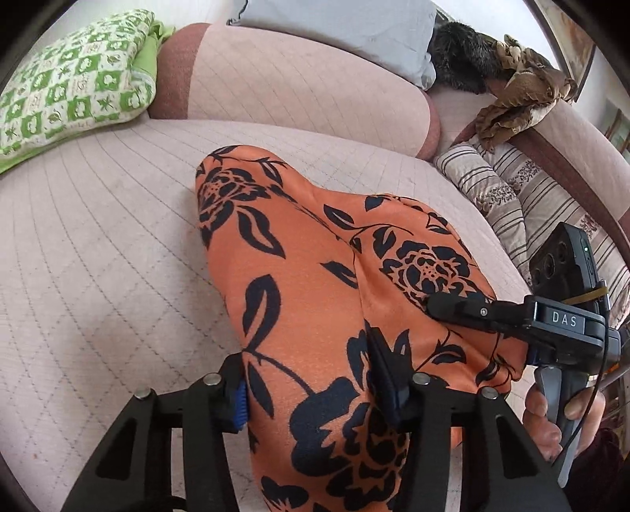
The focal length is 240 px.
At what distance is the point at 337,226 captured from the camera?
194 millimetres

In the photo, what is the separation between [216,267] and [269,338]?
2.14 inches

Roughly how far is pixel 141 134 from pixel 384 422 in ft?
1.45

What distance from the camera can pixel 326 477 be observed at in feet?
0.20

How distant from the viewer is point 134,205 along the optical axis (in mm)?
184

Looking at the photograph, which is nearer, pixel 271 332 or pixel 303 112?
pixel 271 332

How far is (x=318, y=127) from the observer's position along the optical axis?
465mm

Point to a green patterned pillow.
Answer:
(75,86)

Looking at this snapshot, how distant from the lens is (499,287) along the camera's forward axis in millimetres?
335

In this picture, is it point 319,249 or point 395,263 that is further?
point 395,263

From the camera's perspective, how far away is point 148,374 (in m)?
0.12

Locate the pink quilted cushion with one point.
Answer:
(98, 256)

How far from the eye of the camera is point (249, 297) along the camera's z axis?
9.8cm

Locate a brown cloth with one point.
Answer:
[519, 94]

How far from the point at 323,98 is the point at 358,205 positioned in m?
0.38

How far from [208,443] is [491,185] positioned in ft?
2.38

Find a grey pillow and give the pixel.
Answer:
(335, 28)

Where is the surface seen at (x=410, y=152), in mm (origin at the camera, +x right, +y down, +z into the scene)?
(274, -335, 588)

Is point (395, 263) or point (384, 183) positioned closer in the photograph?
point (395, 263)

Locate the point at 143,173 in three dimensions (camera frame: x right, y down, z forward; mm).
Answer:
(-199, -114, 212)

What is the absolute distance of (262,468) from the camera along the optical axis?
0.07 metres

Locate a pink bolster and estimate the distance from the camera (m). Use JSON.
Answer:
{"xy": [307, 79], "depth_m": 0.381}
